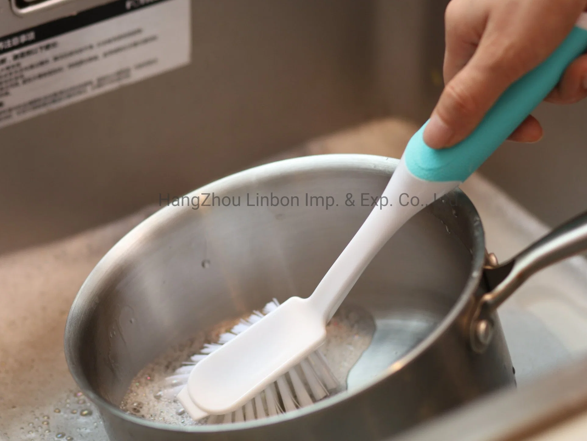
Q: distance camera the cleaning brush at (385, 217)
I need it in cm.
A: 47.3 cm.
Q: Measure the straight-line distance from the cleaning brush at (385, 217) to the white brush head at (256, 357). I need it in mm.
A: 85 mm.
